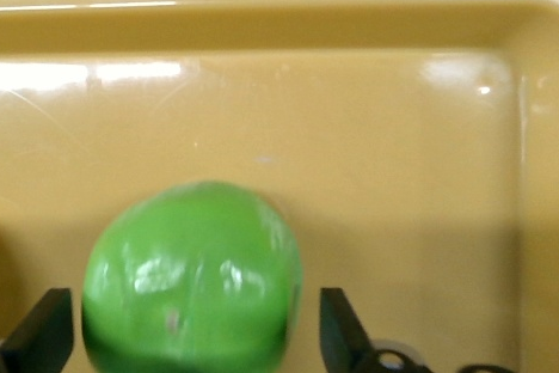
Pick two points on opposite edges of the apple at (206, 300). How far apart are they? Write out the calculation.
True size: about 6.5 cm
Opposite edges: (83, 300), (298, 300)
Apparent size = 298 - 83 = 215 px
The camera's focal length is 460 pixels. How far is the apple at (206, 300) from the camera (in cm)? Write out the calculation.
Distance = focal length * true size / apparent size = 460 * 6.5 / 215 = 13.9 cm
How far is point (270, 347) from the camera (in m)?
0.13
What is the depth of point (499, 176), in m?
0.19
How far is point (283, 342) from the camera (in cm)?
13.7
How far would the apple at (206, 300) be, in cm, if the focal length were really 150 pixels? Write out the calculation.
Distance = focal length * true size / apparent size = 150 * 6.5 / 215 = 4.5 cm
